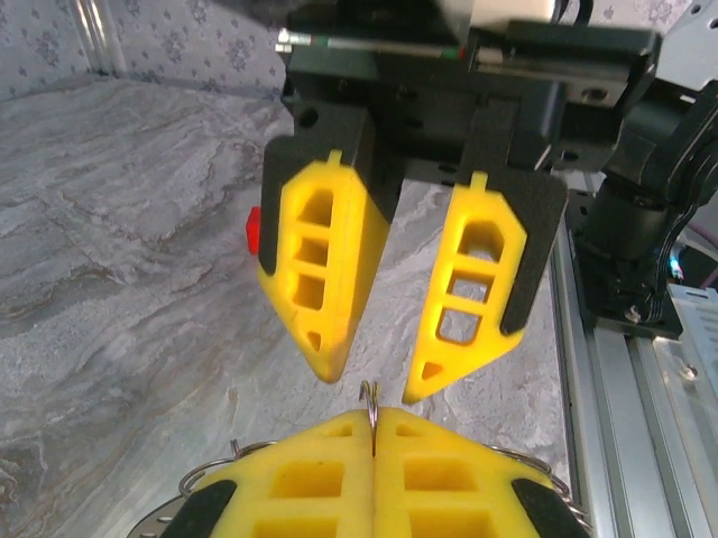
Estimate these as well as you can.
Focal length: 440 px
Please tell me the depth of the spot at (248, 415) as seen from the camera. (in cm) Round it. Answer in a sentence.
Relative to the camera, the spot at (248, 415) sits at a depth of 26 centimeters.
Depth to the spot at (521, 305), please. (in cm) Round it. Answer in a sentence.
Relative to the camera, the spot at (521, 305) sits at a depth of 11 centimeters.
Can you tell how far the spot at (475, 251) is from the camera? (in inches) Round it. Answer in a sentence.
In this image, the depth of the spot at (475, 251) is roughly 5 inches.
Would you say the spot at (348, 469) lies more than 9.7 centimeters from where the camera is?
no
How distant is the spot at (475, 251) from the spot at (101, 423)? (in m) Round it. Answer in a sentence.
The vector from the spot at (101, 423) to the spot at (475, 251) has a length of 0.24 meters.
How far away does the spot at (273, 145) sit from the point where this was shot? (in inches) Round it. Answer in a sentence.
In this image, the depth of the spot at (273, 145) is roughly 5 inches.
